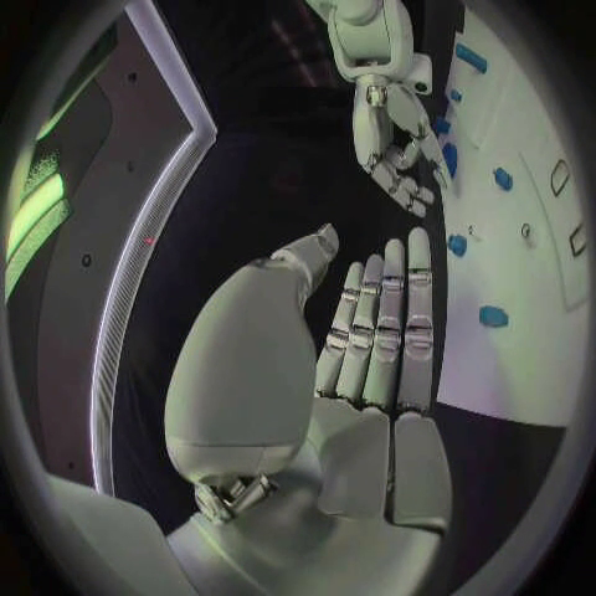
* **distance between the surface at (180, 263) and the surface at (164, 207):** 51.6cm
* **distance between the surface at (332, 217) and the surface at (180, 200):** 120.0cm
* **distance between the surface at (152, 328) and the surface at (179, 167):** 111.1cm
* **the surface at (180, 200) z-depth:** 104.3cm
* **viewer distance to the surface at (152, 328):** 74.9cm
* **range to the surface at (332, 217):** 68.7cm
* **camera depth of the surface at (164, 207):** 94.8cm
